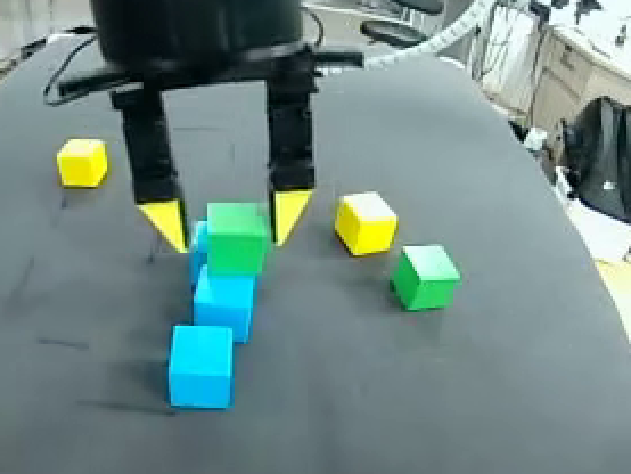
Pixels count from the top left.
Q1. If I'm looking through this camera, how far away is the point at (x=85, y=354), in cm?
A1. That's 23.8 centimeters.

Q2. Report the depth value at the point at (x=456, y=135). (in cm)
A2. Approximately 53.6 centimeters.

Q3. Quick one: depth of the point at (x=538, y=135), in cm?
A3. Roughly 188.8 centimeters.

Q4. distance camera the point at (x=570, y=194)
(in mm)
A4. 1658 millimeters.

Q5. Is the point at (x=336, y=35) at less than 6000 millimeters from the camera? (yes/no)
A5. yes

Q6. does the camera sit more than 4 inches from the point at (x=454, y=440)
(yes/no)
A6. yes

